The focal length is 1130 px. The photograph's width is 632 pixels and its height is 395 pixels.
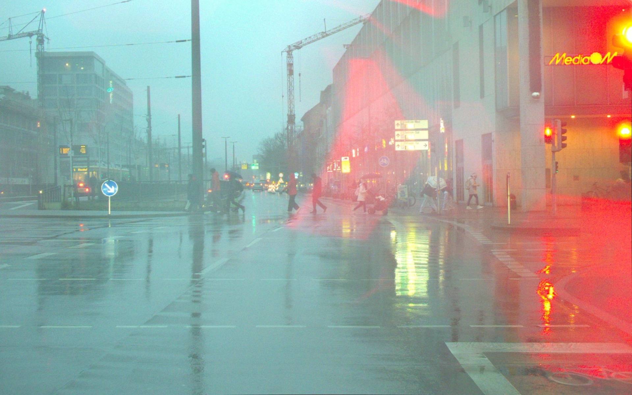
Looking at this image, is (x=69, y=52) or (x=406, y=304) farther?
(x=406, y=304)

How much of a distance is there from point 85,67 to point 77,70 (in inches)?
12.3

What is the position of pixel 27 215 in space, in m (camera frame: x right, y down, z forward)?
(-10.67, 0.81, 41.97)

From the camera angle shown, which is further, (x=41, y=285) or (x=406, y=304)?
(x=406, y=304)

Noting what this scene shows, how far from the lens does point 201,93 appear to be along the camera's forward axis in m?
42.8

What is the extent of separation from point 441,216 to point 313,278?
7.54 m

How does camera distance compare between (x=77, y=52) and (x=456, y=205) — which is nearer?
(x=77, y=52)

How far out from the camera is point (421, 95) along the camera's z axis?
195 ft

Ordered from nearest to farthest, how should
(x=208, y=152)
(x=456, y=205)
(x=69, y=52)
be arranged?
(x=69, y=52), (x=208, y=152), (x=456, y=205)

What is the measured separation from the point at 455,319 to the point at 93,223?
23.8m

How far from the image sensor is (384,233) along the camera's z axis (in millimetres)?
60065

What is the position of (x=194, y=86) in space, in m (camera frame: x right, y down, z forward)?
(-4.49, -4.00, 42.57)

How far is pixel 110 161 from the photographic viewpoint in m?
42.3

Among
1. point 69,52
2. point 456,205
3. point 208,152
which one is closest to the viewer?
point 69,52

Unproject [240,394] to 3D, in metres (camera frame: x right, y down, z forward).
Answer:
(-0.52, 1.41, 7.96)

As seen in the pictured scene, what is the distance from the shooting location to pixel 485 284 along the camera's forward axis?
195ft

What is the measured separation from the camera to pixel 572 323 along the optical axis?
45.1 ft

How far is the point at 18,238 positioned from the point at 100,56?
24.1 feet

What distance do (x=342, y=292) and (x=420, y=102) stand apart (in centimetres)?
1081

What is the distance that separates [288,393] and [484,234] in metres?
52.5

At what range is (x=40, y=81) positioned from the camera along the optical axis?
41.7 m

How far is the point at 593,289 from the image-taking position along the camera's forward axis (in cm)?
1434

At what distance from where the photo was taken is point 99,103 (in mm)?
42217
